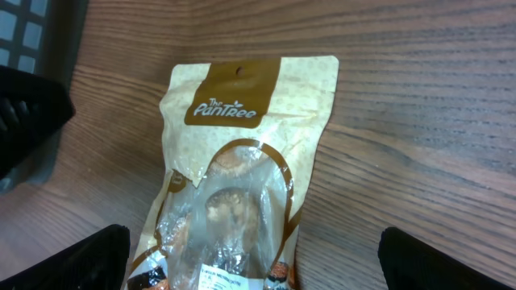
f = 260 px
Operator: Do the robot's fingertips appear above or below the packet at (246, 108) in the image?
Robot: below
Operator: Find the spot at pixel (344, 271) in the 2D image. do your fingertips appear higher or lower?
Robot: higher
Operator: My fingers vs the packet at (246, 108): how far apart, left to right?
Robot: 0.8 cm left
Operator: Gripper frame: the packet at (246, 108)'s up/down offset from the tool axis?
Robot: 1.4 cm up
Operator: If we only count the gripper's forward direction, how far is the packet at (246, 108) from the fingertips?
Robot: 11.8 cm
